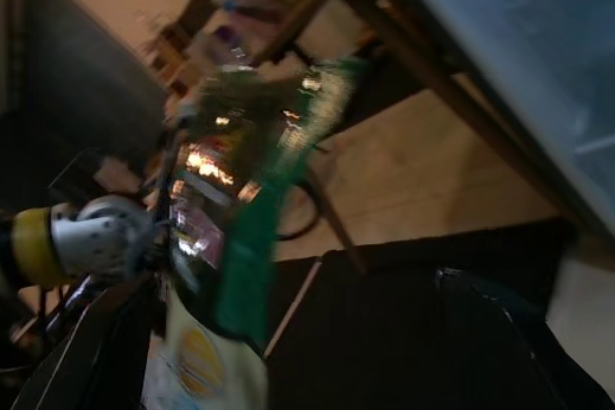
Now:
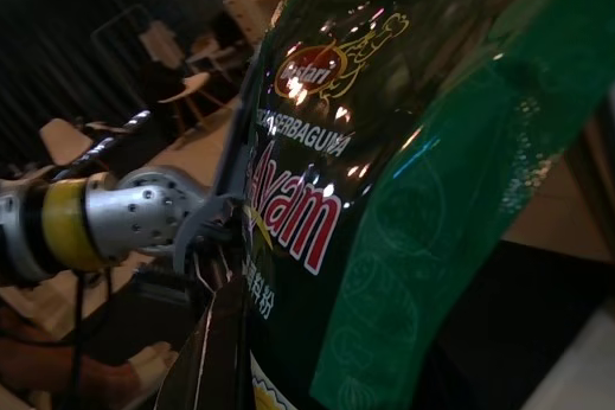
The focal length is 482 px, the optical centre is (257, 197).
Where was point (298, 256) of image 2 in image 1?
on the gripper
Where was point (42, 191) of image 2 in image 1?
moved
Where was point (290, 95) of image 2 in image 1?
moved
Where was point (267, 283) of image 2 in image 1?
on the gripper
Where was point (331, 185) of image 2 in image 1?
moved
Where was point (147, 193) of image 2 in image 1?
moved
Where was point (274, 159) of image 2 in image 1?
on the gripper
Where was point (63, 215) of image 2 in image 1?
moved
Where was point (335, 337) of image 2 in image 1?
on the gripper
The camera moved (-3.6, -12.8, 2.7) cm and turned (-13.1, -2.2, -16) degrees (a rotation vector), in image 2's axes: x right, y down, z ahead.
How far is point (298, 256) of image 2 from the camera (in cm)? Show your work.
In image 1: it moves with the camera, so can't triangulate
Depth by eye ~ 6.4 cm
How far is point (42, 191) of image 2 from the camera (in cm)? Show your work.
In image 1: it moved, so can't triangulate
Depth by eye ~ 29.3 cm
